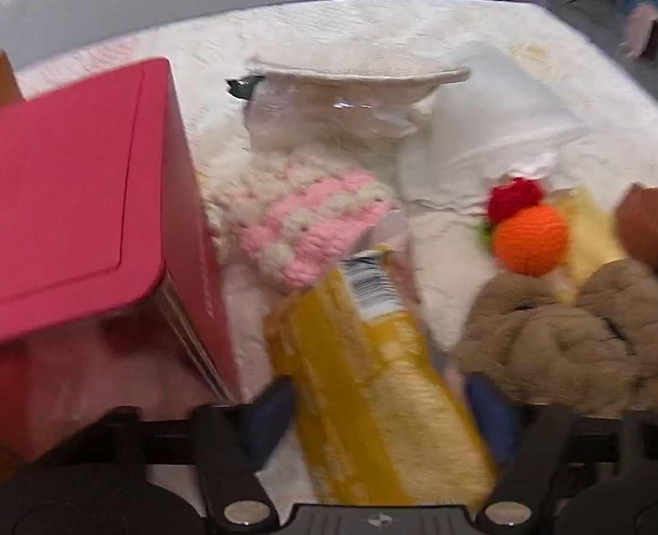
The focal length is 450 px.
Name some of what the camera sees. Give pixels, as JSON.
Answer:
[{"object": "red-lidded clear box", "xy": [38, 212]}, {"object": "yellow plastic packet", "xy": [377, 391]}]

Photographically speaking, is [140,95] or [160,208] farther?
[140,95]

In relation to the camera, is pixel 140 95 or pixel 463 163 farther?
pixel 463 163

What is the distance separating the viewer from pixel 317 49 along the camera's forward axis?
21.0 cm

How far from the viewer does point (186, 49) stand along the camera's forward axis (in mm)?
394

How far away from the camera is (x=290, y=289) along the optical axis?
213mm

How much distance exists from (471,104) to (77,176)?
0.242 meters

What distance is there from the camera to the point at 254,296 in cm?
22.4

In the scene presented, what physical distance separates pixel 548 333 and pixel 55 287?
0.165m

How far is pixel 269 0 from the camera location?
1.407 metres

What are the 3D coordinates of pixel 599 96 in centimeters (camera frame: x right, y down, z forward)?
(25.7, -17.0, 34.9)

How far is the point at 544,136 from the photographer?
0.751 feet

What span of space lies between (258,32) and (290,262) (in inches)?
12.46

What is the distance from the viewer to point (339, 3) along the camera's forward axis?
0.457 m

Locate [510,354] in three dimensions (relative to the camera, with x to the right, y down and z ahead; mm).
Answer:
(69, 34, 159)

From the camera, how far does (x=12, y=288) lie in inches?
3.52

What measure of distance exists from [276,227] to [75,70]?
363 mm

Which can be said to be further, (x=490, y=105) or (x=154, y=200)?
(x=490, y=105)
